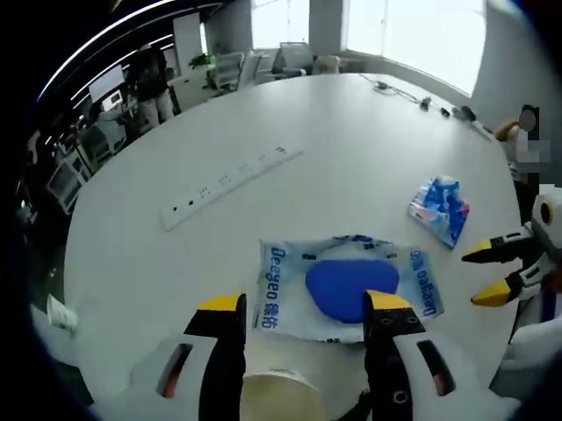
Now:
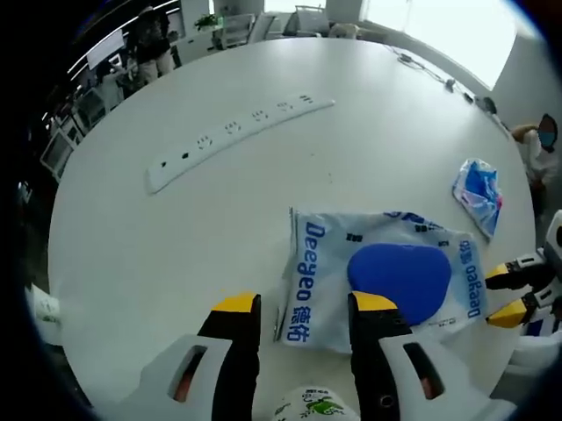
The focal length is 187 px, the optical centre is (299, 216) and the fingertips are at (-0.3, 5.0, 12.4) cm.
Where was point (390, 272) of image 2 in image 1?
[339, 280]
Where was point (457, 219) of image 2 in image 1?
[410, 233]
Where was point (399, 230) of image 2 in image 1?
[349, 248]
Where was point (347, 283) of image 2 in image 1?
[304, 289]
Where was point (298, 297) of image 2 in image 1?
[267, 296]
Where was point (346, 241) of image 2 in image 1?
[302, 259]
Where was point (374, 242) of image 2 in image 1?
[326, 259]
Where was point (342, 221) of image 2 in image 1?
[299, 246]
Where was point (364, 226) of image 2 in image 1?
[317, 248]
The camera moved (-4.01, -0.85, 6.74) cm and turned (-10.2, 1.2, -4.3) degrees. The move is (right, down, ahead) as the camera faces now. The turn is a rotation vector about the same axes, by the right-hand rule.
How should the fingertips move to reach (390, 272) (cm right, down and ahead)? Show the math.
Match in image 1: (339, 280)
Lens distortion: too large to triangulate
Depth ≈ 13.7 cm
Right of the camera ≈ 7.5 cm
Down from the camera ≈ 4.7 cm
Offset = (right, down, depth) − fingertips = (7.5, 4.7, 13.7) − (-0.3, 5.0, 12.4) = (7.8, -0.3, 1.3) cm
Would the fingertips close on that exact spot? no
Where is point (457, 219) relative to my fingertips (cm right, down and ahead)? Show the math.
Match in image 1: (410, 233)
Lens distortion: too large to triangulate
Depth ≈ 17.7 cm
Right of the camera ≈ 20.5 cm
Down from the camera ≈ 0.4 cm
Offset = (right, down, depth) − fingertips = (20.5, 0.4, 17.7) − (-0.3, 5.0, 12.4) = (20.8, -4.6, 5.3) cm
Would the fingertips close on that exact spot? no
